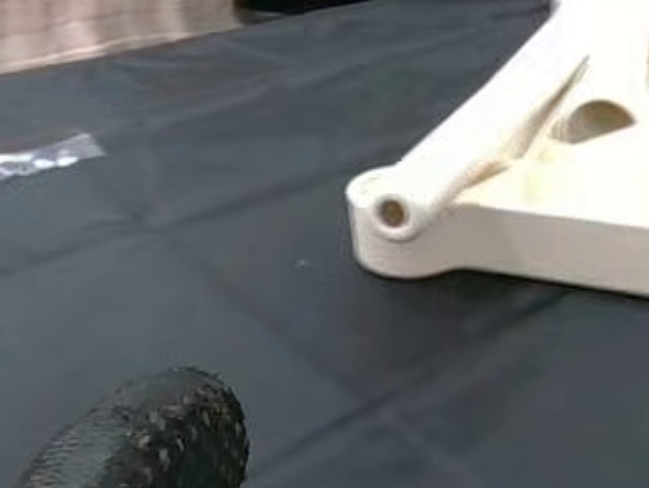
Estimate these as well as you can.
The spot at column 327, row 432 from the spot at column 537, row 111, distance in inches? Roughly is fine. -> 9 inches
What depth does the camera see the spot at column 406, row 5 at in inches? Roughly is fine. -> 33 inches
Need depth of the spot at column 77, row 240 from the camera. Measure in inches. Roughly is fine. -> 16 inches
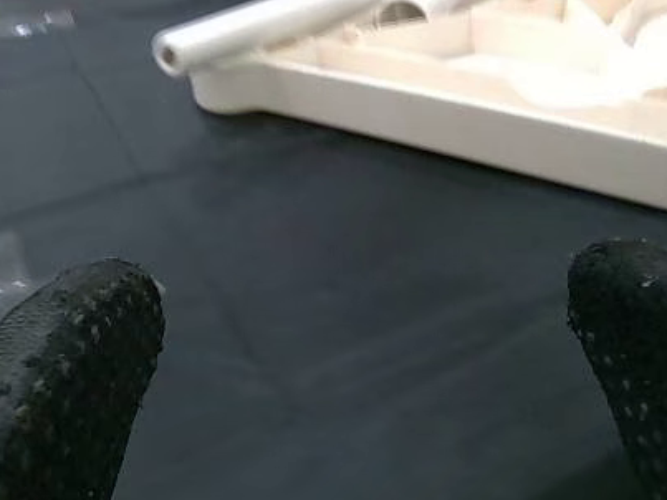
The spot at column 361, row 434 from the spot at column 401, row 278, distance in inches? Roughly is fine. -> 3 inches
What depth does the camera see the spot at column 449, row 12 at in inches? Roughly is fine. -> 19 inches
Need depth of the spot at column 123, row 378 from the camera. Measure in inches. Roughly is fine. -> 3 inches
